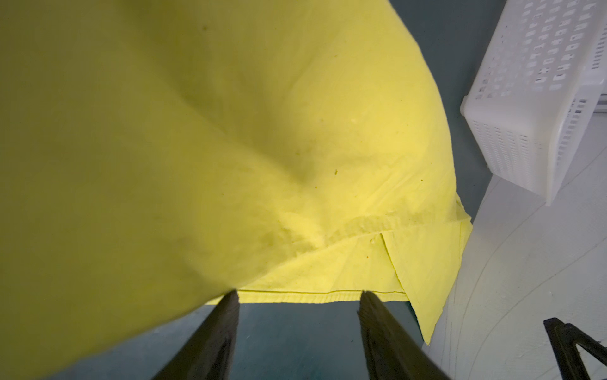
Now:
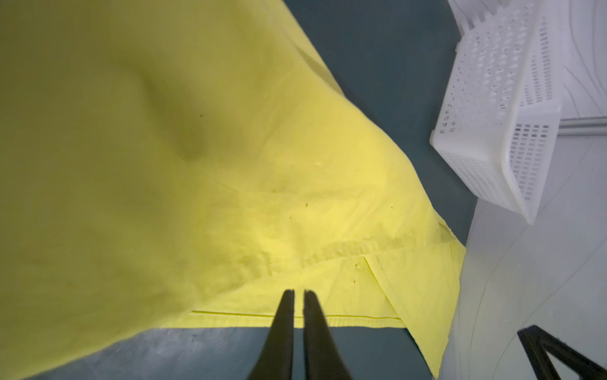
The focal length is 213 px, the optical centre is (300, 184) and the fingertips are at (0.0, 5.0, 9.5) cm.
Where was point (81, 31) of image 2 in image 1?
out of view
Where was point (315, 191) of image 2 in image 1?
[347, 155]
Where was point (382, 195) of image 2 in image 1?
[417, 165]
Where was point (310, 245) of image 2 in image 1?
[334, 221]
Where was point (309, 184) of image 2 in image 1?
[340, 146]
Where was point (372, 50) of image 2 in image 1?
out of view
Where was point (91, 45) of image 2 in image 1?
out of view
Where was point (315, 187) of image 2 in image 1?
[346, 151]
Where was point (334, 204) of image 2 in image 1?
[365, 172]
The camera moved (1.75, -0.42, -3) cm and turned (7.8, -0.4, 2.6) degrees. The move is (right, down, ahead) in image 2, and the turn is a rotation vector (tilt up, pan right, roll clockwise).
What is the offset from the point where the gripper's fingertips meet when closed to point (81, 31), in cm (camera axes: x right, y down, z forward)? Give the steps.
Match in image 1: out of view, so can't triangulate
Estimated depth ≈ 10.7 cm
Right of the camera ≈ -11.1 cm
Down from the camera ≈ -7.2 cm
From the fingertips = (right, down, depth) - fingertips = (-11.1, -7.2, 10.7) - (0.0, 5.0, 9.5) = (-11.1, -12.2, 1.2) cm
Between the fingers? no
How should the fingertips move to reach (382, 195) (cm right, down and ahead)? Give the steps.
Match in image 1: (417, 165)
Lens distortion: small
Corrected for the turn = (417, 165) rotated by (-7.8, 0.4, -2.6) degrees = (418, 189)
Parallax in x = 418 - 382 = 36 px
Pixels from centre = 418 - 300 = 118 px
Depth = (focal length · move right - pixels from centre · move ahead) / parallax = (213 · 1.75 - 118 · (-3)) / 36 = (372.75 - (-354)) / 36 = 726.75 / 36 = 20.2 cm
Right of the camera = (x - centre x) · depth / focal length = (382 - 300) · 20.2 / 213 = 7.8 cm
Down from the camera = (y - centre y) · depth / focal length = (195 - 184) · 20.2 / 213 = 1.0 cm
From the fingertips = (right, down, depth) - fingertips = (7.8, 1.0, 20.2) - (0.0, 5.0, 9.5) = (7.8, -4.0, 10.7) cm
Between the fingers? no
